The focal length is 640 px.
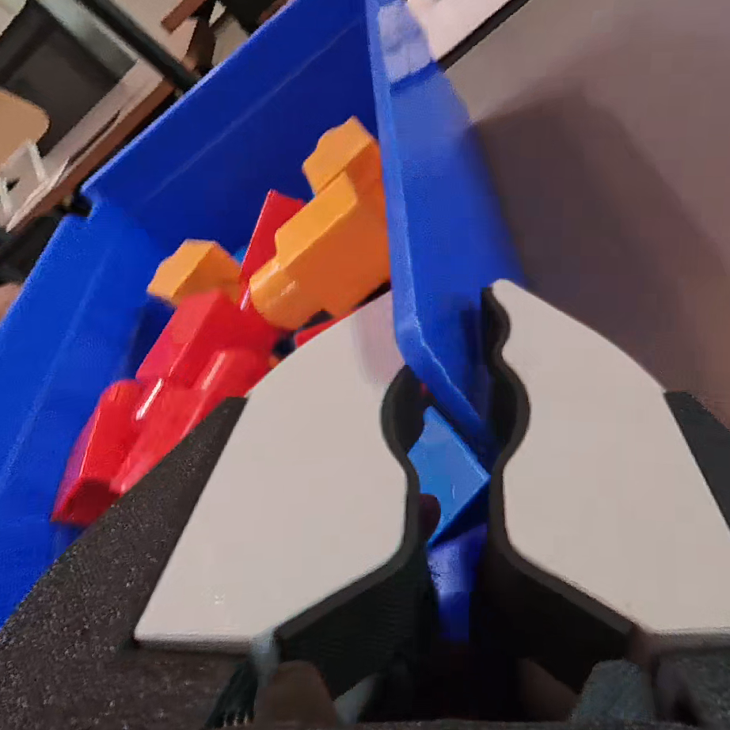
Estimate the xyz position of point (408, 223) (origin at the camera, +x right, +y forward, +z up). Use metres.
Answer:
(0.009, 0.120, 0.028)

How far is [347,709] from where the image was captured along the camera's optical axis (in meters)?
0.178

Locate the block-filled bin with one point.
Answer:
(418, 199)

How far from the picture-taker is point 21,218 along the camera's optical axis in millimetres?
1791

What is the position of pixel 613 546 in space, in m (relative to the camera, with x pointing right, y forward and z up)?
(0.029, 0.070, -0.020)

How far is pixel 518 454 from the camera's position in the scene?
83 millimetres

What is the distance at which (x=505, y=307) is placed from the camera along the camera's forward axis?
0.368ft

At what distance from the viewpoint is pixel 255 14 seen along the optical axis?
62.13 inches

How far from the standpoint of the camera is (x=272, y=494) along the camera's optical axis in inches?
3.27

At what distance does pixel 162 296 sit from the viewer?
30.3 cm

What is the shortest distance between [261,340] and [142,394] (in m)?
0.052

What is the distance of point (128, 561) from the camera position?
0.077 meters
